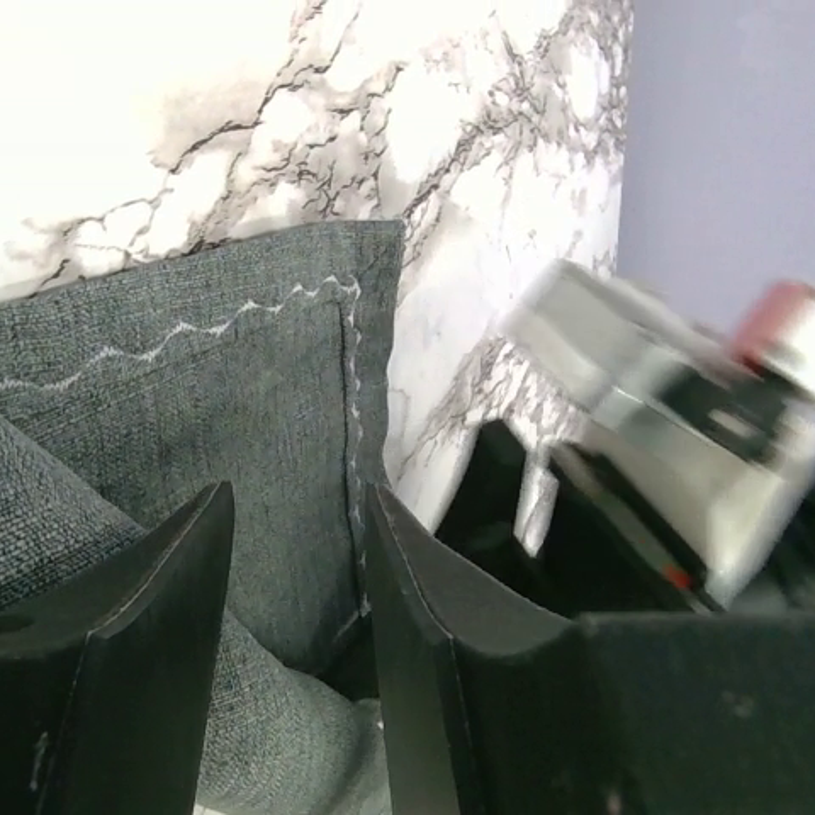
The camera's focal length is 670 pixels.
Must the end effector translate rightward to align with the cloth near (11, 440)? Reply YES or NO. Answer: NO
